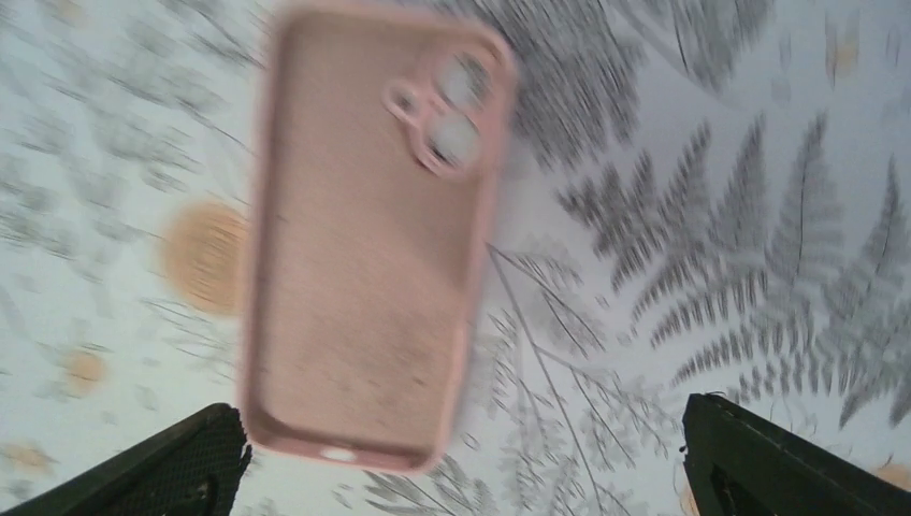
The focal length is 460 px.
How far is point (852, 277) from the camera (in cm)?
15.9
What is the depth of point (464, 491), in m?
0.178
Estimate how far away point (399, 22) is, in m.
0.143
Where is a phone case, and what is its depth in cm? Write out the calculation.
Location: (384, 134)
Edge pixels: (253, 219), (486, 253)
Size in pixels = √((486 - 253)² + (253 - 219)²) = 235 px
Real size ≈ 8.0 cm
Depth = focal length · real size / size in pixels = 460 · 8.0 / 235 = 15.7 cm
